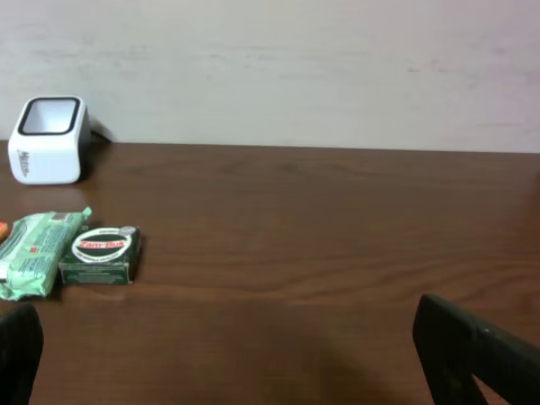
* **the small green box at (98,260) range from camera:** 32.4 centimeters
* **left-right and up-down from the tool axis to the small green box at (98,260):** left 11.1 centimeters and down 11.1 centimeters
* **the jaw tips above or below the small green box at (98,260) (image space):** below
